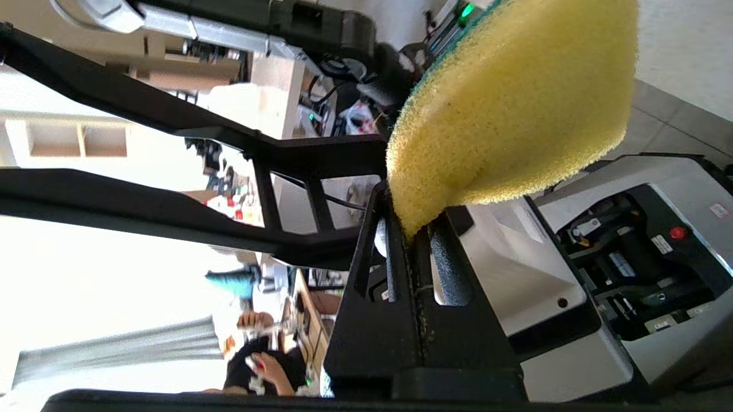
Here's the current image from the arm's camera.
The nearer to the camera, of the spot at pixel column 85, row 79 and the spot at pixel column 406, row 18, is the spot at pixel column 85, row 79.
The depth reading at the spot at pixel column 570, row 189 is 1.0 m.
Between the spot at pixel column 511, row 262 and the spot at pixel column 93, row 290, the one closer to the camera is the spot at pixel column 511, row 262.
